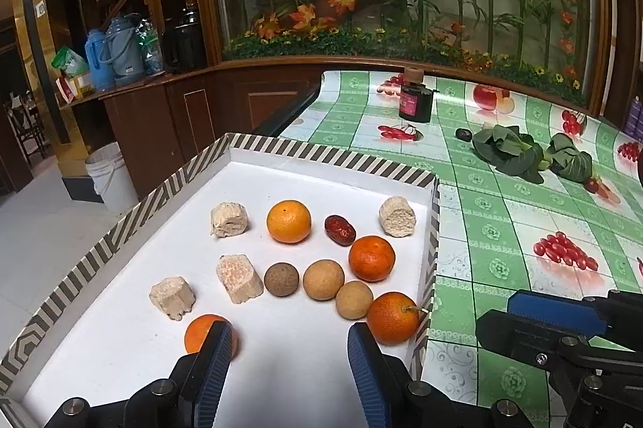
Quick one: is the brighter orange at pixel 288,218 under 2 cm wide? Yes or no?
no
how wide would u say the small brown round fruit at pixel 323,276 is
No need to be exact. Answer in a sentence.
The span of the small brown round fruit at pixel 323,276 from edge to edge is 3 cm.
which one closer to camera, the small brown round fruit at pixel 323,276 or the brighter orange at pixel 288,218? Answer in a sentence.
For the small brown round fruit at pixel 323,276 versus the brighter orange at pixel 288,218, closer to the camera is the small brown round fruit.
